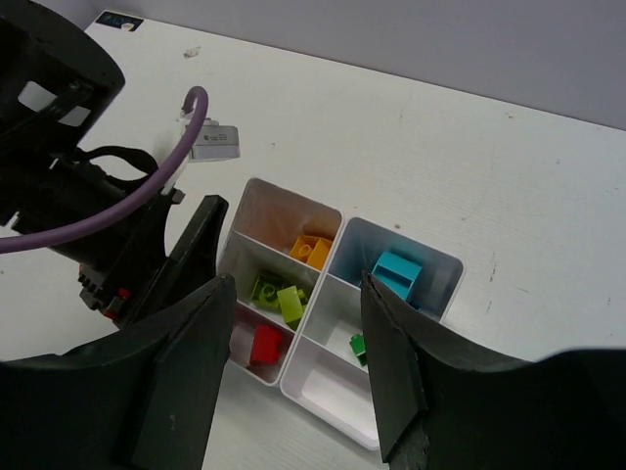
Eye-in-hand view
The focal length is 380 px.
On the horizontal axis of the image, the white six-compartment container tray at pixel (318, 372) is positioned relative to the gripper on the right.
From the camera's view, the hand is located, with respect to the small green lego at pixel (355, 340), on the left.
